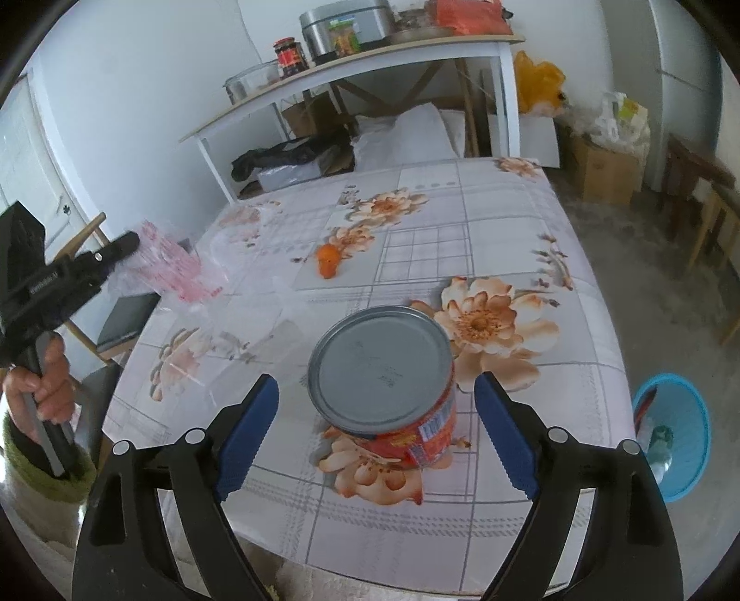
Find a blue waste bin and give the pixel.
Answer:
(675,435)

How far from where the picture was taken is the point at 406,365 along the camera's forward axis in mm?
112

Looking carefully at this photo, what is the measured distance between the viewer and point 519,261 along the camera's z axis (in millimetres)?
255

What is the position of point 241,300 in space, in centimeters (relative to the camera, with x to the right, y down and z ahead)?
(-17.3, -0.4, 33.4)

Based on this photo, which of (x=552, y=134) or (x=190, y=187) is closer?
(x=552, y=134)

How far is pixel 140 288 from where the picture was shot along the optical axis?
6.70 inches

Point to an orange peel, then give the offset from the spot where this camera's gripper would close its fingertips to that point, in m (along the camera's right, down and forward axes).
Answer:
[329,261], offset (-0.057, -0.084, 0.191)

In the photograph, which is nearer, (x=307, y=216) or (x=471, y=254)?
(x=471, y=254)

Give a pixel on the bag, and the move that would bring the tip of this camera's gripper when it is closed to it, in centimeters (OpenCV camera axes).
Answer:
(176, 273), offset (-15.8, -6.0, 5.2)

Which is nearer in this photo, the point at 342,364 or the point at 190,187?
the point at 342,364

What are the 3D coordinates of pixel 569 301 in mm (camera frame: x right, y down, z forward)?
(169, -2, 210)

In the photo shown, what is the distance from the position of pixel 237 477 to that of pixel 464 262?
0.264 m

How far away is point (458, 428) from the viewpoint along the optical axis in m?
0.173

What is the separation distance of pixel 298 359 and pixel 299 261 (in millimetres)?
154

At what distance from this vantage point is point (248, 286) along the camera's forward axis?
35.2 centimetres

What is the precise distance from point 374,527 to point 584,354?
19.5 cm

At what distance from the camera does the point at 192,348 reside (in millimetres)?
299

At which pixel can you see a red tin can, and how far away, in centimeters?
(384, 384), 10.9 centimeters

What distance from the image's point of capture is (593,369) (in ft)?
0.546

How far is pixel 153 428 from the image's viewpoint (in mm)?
225

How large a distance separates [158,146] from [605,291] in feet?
7.023

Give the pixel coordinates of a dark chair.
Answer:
(125,319)
